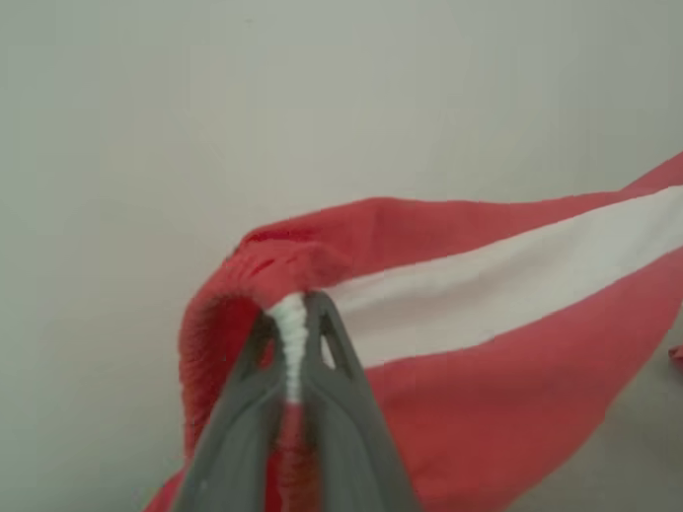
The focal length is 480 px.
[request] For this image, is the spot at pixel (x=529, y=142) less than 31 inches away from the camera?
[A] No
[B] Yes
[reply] [B]
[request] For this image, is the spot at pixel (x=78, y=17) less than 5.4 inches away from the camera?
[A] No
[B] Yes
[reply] [A]
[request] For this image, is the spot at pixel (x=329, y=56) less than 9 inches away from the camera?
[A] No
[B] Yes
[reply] [A]
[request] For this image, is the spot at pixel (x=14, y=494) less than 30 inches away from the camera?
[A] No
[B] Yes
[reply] [B]
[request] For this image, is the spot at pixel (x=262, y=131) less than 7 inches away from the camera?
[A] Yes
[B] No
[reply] [B]
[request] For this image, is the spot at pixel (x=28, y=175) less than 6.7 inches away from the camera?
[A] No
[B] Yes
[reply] [A]
